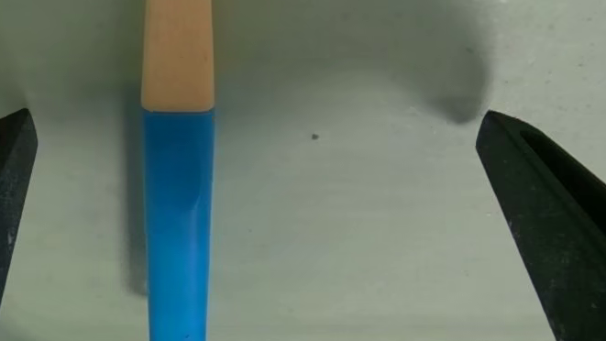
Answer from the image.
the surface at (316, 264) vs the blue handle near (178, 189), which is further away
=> The surface at (316, 264)
